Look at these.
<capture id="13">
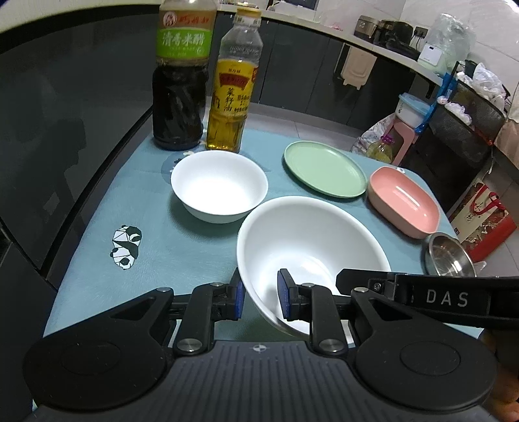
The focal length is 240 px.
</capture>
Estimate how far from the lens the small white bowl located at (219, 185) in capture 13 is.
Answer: About 28.6 cm.
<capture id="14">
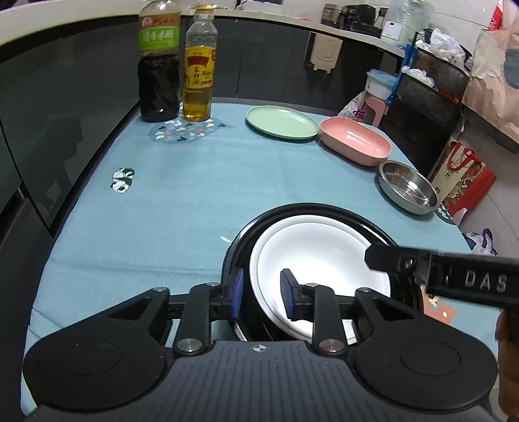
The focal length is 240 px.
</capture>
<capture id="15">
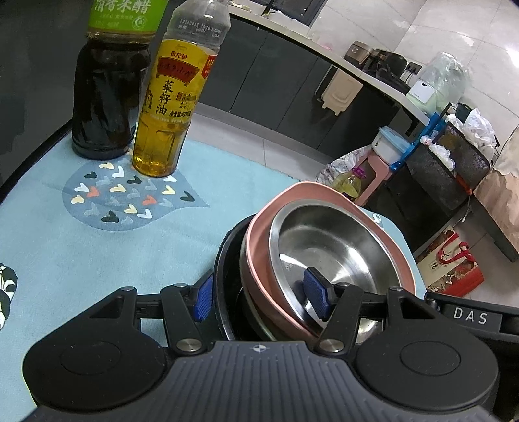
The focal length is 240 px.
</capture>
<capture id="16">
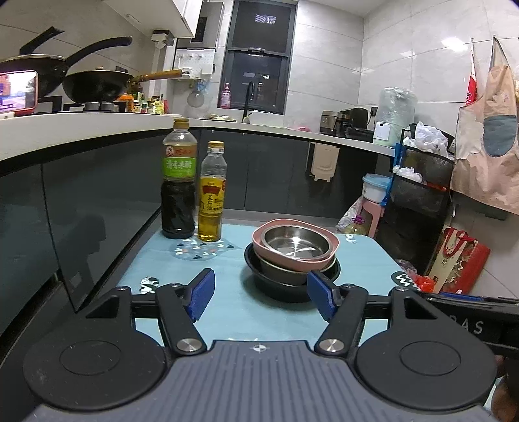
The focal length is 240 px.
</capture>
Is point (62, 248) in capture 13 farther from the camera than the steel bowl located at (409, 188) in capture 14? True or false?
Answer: False.
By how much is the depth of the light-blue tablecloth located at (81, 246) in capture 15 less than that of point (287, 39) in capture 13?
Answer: 105.9 cm.
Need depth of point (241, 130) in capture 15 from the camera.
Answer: About 157.6 cm.
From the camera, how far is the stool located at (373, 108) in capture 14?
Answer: About 117.0 cm.
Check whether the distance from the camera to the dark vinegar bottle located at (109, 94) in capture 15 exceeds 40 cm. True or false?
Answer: False.
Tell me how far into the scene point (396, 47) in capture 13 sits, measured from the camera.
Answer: About 100.1 cm.
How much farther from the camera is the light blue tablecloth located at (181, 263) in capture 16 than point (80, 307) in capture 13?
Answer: 27.1 cm.
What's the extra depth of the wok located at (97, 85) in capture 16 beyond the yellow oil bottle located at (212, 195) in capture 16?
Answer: About 14.1 cm.
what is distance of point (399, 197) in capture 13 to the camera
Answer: About 38.5 cm.
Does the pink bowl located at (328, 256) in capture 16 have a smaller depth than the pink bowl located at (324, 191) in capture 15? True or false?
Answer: False.
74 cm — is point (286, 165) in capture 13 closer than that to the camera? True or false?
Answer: True.
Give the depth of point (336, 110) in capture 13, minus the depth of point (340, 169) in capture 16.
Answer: -24.8 cm.
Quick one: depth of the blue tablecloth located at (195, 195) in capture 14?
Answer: About 28.2 cm.
